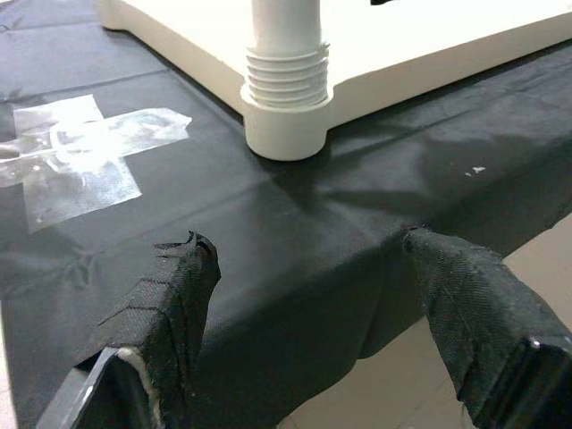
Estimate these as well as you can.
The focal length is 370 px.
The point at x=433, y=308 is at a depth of 9 cm.
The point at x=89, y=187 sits 20 cm from the camera.
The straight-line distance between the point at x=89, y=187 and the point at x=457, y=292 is 19 cm.
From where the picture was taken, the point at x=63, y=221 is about 18 cm away.
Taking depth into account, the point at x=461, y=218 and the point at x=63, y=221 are 21 cm apart.
